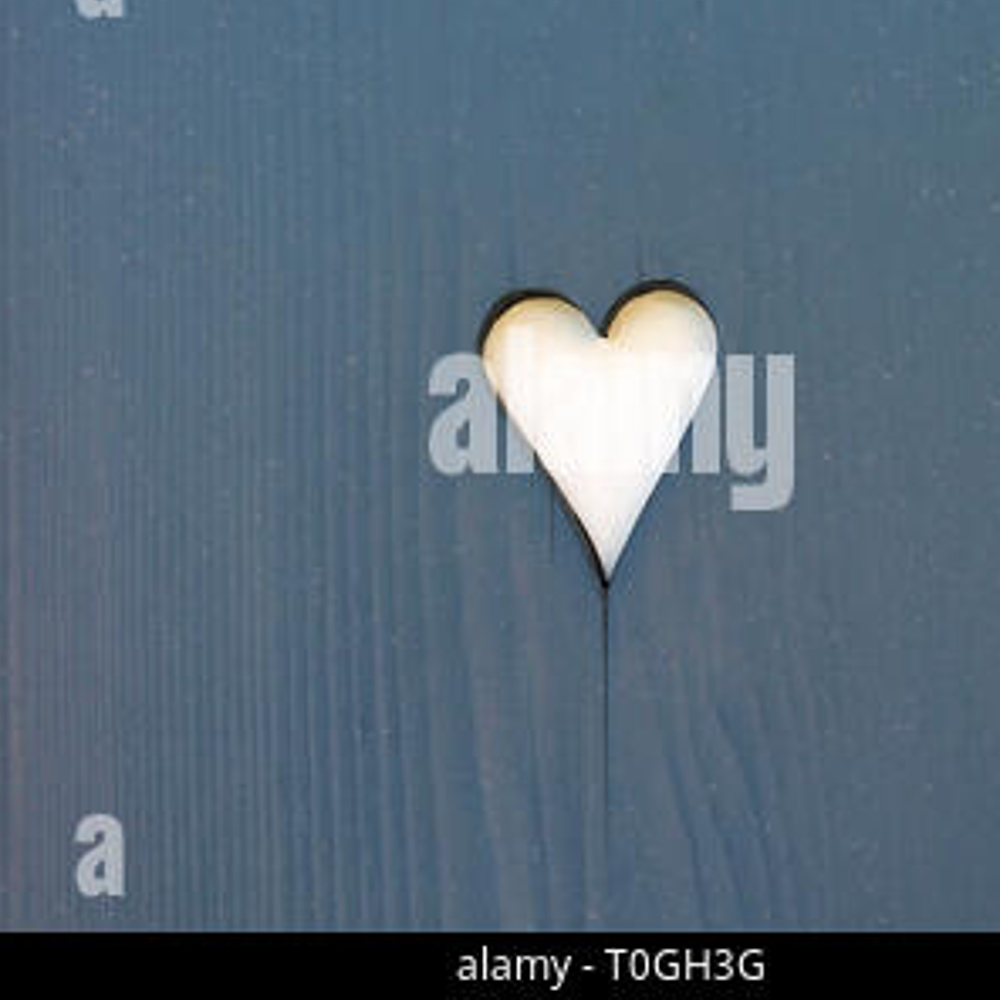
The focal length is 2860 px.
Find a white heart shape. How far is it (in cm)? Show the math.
Pixel: (603, 400)
Opposite edges: (606, 579), (623, 302)
Apparent span = √((623 - 606)² + (579 - 302)²) = 278 px
Real span ≈ 10.0 cm
Distance = focal length × real span / apparent span = 2860 × 10.0 / 278 = 102.9 cm
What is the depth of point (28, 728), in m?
1.033
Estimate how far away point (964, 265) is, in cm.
104.0
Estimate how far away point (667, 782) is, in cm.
103.5
